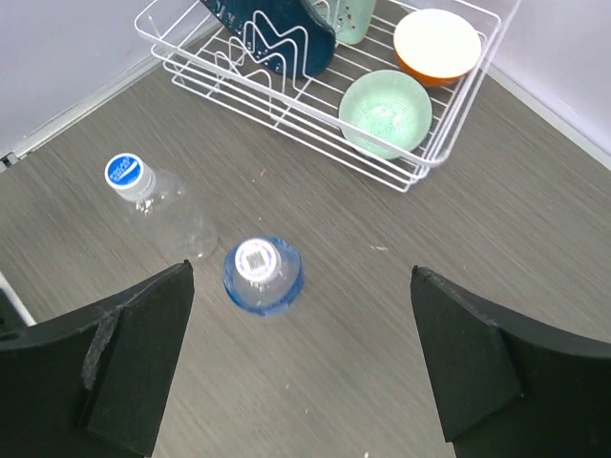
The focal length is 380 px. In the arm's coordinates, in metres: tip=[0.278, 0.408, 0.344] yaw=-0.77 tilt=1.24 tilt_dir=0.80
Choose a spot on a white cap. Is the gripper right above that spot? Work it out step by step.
White cap: pixel (128, 176)
Where the gripper would land: (302, 338)
Error right in the image ≈ -0.130 m
Error up in the image ≈ 0.097 m
Image right, in the arm's axes = (cos(yaw), sin(yaw)) = (cos(-0.77), sin(-0.77)) = (0.718, -0.696)
Image up, in the arm's axes = (-sin(yaw), cos(yaw)) = (0.696, 0.718)
Move = error right × image right + error up × image up = -0.130 × (0.718, -0.696) + 0.097 × (0.696, 0.718) = (-0.026, 0.160) m
Goal = tip + move = (0.278, 0.408) + (-0.026, 0.160) = (0.252, 0.568) m
Distance to move = √((-0.026)² + 0.160²) = 0.162 m
Lined up (within 0.02 m)? 0.162 ≥ 0.02, so no
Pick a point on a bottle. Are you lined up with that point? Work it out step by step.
Bottle: pixel (162, 210)
Where the gripper would land: (302, 338)
Error right in the image ≈ -0.122 m
Error up in the image ≈ 0.092 m
Image right, in the arm's axes = (cos(yaw), sin(yaw)) = (cos(-0.77), sin(-0.77)) = (0.718, -0.696)
Image up, in the arm's axes = (-sin(yaw), cos(yaw)) = (0.696, 0.718)
Move = error right × image right + error up × image up = -0.122 × (0.718, -0.696) + 0.092 × (0.696, 0.718) = (-0.024, 0.151) m
Goal = tip + move = (0.278, 0.408) + (-0.024, 0.151) = (0.254, 0.559) m
Distance to move = √((-0.024)² + 0.151²) = 0.153 m
Lined up (within 0.02 m)? 0.153 ≥ 0.02, so no
